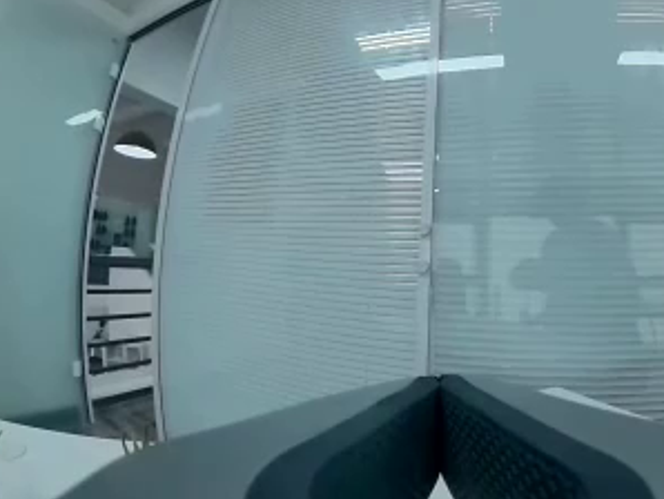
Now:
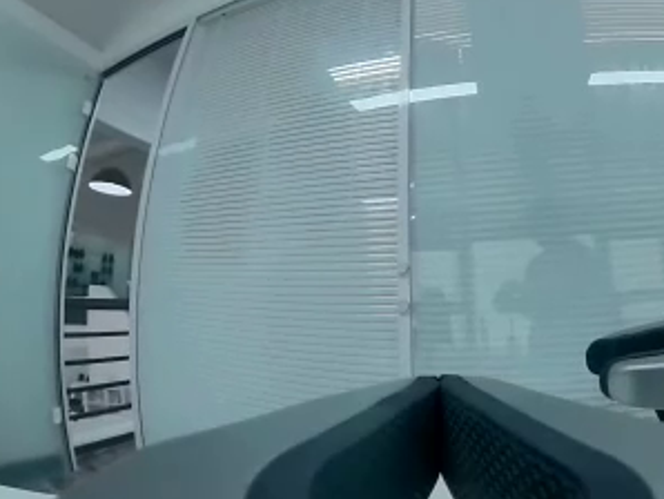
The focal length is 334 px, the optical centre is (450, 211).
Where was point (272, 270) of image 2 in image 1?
[294, 234]
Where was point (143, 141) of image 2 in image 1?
[170, 105]
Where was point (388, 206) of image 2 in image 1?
[413, 176]
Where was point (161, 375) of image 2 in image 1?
[181, 333]
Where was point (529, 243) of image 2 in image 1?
[548, 221]
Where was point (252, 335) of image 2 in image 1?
[272, 297]
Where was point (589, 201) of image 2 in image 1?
[613, 181]
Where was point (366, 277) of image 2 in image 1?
[386, 244]
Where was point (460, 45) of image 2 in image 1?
[491, 18]
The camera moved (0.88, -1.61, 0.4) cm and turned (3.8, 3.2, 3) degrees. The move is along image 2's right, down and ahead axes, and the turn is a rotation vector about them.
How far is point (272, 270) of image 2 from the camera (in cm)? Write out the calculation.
Same point in image 1: (294, 234)
Lens distortion: too large to triangulate
Estimated depth ≈ 92.5 cm
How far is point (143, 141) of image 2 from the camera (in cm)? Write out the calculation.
Same point in image 1: (170, 105)
Lens distortion: too large to triangulate
Estimated depth ≈ 169.9 cm
